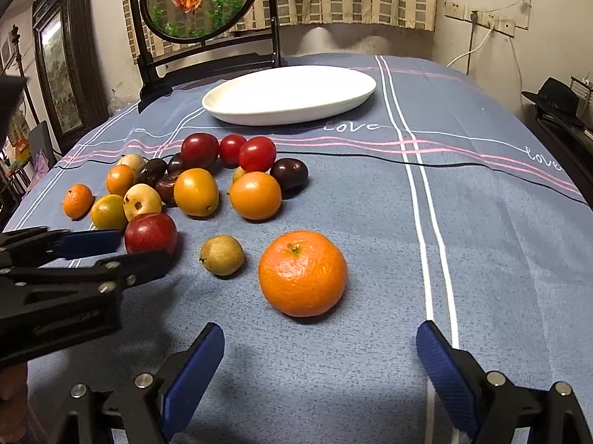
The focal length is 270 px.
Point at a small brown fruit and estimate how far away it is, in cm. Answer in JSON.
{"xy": [222, 254], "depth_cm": 14.9}
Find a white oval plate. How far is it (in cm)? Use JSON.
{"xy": [288, 93], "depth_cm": 37.4}
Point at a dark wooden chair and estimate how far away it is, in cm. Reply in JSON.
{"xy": [152, 69], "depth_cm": 45.3}
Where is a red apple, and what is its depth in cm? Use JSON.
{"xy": [152, 234], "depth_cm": 14.8}
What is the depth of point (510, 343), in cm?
11.5
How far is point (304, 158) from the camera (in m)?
0.24
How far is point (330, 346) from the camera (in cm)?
13.1
